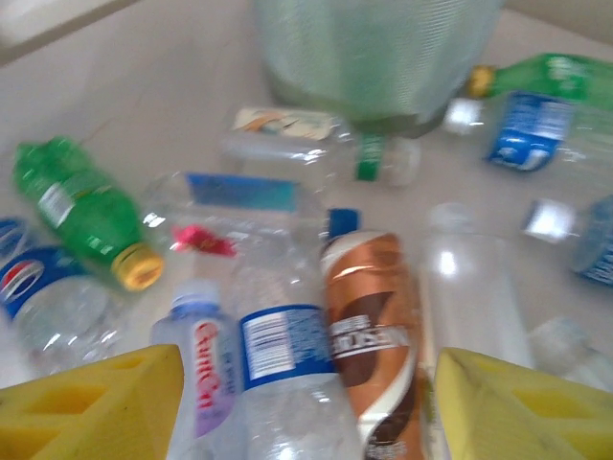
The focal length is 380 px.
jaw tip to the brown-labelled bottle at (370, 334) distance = 127 millimeters
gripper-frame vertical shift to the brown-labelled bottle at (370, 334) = down: 77 millimeters
